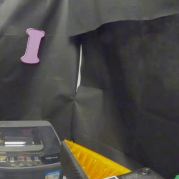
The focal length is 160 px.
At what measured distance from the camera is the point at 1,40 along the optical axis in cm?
90.5

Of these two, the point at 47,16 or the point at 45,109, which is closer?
the point at 47,16

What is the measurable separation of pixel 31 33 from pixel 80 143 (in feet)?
3.273

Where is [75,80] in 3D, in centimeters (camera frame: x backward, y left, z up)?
(-116.0, 10.4, 7.4)

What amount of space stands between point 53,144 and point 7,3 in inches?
42.87

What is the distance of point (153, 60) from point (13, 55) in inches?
35.23

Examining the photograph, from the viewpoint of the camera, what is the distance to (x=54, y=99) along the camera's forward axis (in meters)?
1.172

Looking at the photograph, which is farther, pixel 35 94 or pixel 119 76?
pixel 35 94

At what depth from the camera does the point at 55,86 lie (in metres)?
1.157

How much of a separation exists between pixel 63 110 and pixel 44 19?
80.0cm

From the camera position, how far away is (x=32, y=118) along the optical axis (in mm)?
1177

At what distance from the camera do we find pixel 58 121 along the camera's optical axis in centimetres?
120.7

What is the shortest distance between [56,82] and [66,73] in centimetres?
11.1

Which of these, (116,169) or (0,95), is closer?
(116,169)

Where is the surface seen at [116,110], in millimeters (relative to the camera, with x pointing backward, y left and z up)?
(-944, -167, -138)

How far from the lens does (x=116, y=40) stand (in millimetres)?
808

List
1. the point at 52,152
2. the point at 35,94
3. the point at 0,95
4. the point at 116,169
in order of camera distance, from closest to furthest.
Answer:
the point at 116,169 < the point at 52,152 < the point at 0,95 < the point at 35,94

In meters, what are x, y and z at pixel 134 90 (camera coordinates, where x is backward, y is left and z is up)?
(-0.779, -0.231, -0.010)

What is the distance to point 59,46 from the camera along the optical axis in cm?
110.8

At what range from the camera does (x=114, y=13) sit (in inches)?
27.23

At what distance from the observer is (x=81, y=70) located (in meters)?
1.154

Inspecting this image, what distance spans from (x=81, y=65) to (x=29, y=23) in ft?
1.697

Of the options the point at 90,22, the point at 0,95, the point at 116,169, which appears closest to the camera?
the point at 116,169
